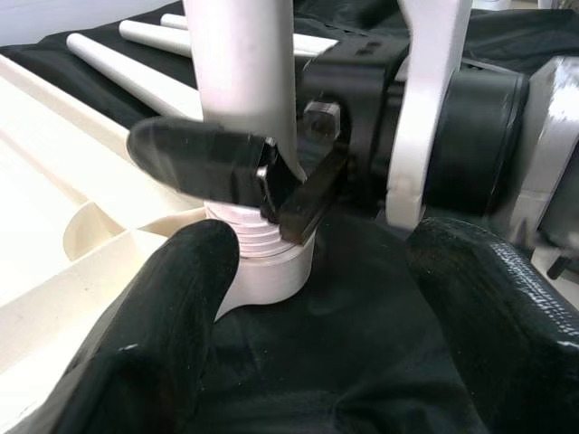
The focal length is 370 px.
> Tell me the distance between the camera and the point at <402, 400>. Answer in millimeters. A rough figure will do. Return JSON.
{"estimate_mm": 156}
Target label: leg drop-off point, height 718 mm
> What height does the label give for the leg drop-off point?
The label gives a height of 718 mm.
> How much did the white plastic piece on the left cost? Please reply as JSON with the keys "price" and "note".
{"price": null, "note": "The photo can't tell what it cost."}
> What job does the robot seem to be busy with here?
Screwing a leg onto a table
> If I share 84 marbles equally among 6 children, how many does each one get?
Each child gets 14 marbles.
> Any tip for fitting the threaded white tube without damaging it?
Keep it straight and don't overtighten
